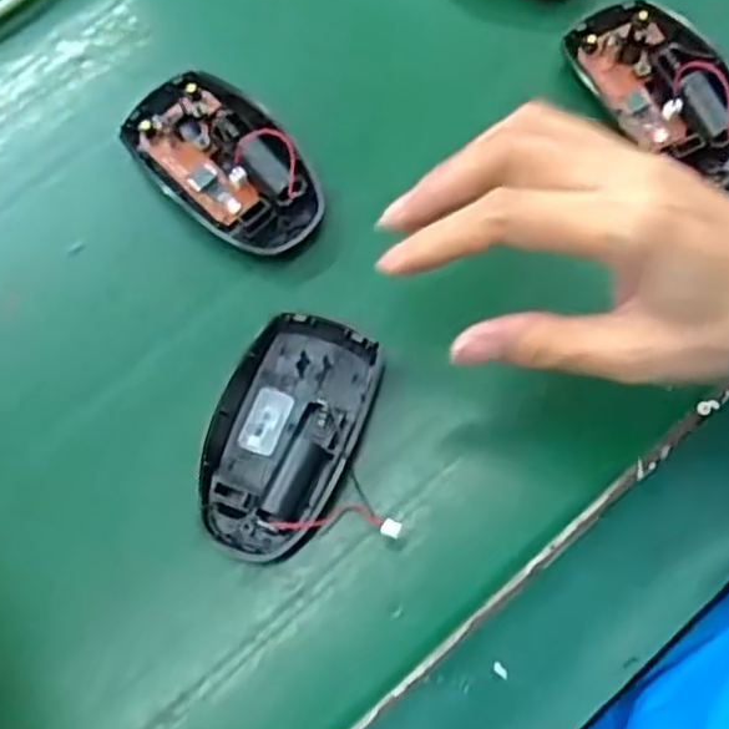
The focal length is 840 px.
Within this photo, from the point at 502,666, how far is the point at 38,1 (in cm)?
38.6

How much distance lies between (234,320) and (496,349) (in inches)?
6.46

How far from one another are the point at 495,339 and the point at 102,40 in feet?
0.900

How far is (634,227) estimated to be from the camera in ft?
0.831

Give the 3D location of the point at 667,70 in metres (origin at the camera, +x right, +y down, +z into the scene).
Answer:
(0.140, -0.136, 0.392)

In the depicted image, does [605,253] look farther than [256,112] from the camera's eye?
No

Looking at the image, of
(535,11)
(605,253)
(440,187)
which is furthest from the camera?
(535,11)

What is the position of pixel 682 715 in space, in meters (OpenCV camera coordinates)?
(0.102, 0.113, 0.264)

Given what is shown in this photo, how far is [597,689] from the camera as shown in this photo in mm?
314

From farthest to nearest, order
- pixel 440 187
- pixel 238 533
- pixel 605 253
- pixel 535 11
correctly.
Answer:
pixel 535 11
pixel 238 533
pixel 440 187
pixel 605 253

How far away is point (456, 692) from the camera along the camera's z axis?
318mm

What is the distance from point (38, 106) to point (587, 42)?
0.878ft

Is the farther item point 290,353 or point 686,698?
point 290,353

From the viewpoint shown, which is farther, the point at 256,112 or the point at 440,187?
the point at 256,112

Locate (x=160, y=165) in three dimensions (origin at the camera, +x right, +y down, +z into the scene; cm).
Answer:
(-9.5, -9.2, 39.7)

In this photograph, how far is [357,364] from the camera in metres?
0.366

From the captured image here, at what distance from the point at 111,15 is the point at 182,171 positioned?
0.102m

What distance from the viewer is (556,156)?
273 millimetres

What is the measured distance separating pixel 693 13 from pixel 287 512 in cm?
75.9

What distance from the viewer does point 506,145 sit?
278 mm

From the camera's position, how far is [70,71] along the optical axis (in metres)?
0.426

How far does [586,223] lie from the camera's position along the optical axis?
0.846 feet

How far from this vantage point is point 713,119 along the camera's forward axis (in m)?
0.378
